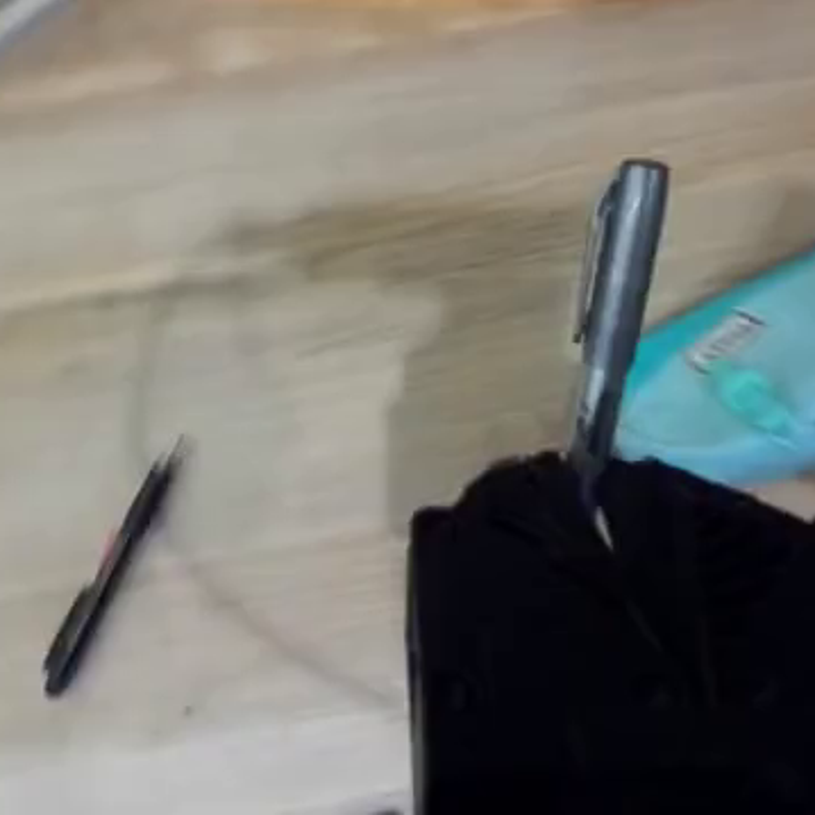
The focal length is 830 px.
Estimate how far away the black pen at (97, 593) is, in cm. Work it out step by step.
Physical size ≈ 14.3 cm
Opposite edges: (46, 691), (178, 443)
Size in pixels = √((178 - 46)² + (691 - 443)²) = 281 px
Depth = focal length · physical size / size in pixels = 830 · 14.3 / 281 = 42.2 cm
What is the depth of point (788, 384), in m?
0.32
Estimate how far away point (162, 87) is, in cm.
39.5
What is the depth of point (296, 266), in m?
0.40
